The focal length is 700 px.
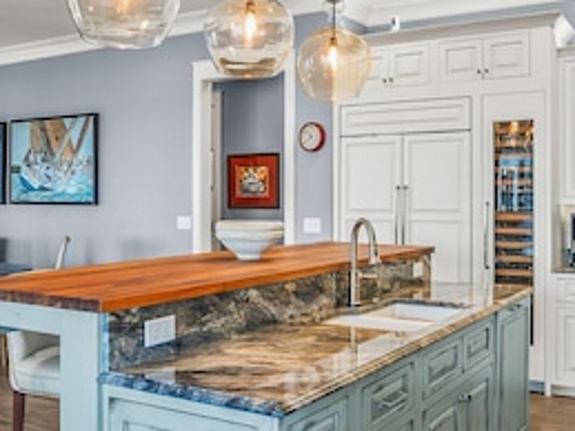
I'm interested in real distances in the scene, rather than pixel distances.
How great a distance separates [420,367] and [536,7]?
3.60 metres

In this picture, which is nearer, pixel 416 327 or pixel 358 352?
pixel 358 352

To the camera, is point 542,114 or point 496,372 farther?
point 542,114

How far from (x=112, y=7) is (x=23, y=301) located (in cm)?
102

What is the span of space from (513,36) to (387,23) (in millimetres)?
1306

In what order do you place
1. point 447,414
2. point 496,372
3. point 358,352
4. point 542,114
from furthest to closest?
point 542,114 → point 496,372 → point 447,414 → point 358,352

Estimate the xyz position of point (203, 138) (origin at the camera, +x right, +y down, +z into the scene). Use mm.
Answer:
(-713, -670, 6169)

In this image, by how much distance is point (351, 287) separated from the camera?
3.00m

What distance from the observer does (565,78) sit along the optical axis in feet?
15.1

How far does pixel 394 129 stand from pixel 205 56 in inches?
77.3

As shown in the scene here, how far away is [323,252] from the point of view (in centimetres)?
342

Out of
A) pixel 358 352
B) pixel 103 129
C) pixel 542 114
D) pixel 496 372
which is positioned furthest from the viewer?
pixel 103 129

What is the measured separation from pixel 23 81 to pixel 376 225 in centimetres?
435

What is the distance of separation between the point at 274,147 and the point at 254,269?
4129 millimetres

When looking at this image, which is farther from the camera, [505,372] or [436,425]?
[505,372]

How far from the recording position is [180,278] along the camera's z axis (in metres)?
2.38

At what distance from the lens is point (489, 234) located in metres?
4.69

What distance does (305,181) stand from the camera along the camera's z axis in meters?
5.64

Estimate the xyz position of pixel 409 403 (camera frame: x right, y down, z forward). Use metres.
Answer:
(0.41, 0.61, 2.29)

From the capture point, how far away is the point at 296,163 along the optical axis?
568cm

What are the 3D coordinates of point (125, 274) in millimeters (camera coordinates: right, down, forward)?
(-564, 206, 2553)

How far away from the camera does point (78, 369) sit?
201cm

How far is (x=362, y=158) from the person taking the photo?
5.22m
